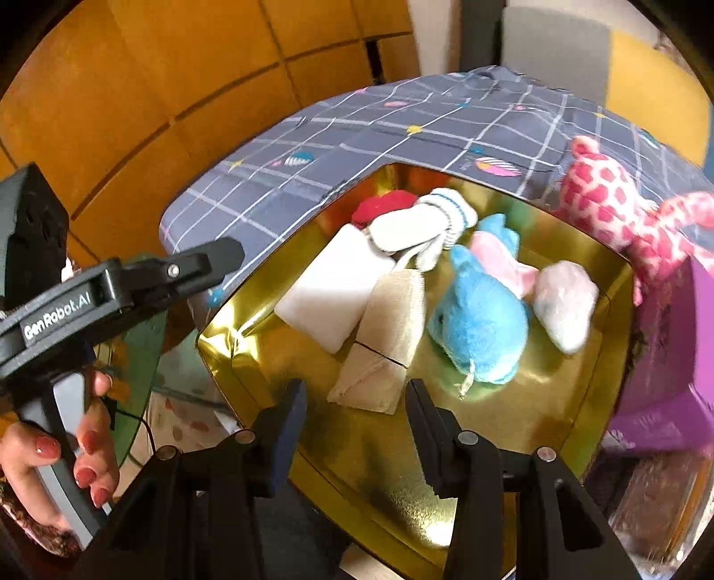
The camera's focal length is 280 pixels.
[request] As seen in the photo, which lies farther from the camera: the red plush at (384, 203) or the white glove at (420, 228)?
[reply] The more distant is the red plush.
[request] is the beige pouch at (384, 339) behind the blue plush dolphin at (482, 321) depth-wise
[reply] yes
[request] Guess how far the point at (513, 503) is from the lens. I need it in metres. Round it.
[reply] The point at (513, 503) sits about 0.13 metres away.
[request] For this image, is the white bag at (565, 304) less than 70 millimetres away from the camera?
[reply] no
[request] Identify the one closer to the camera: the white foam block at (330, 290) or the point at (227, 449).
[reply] The point at (227, 449).
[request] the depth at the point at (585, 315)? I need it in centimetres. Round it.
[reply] Roughly 13 centimetres.
